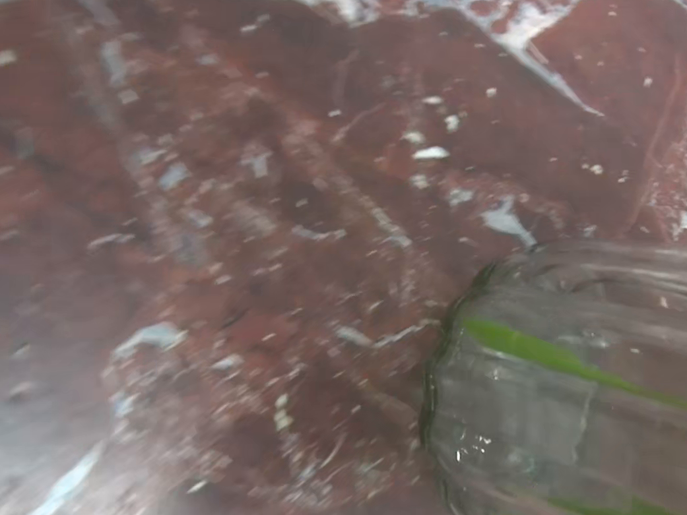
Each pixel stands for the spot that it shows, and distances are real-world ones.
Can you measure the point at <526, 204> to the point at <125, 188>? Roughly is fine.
approx. 13 cm
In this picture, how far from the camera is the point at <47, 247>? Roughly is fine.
approx. 14 cm
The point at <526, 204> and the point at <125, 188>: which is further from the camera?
the point at <526, 204>
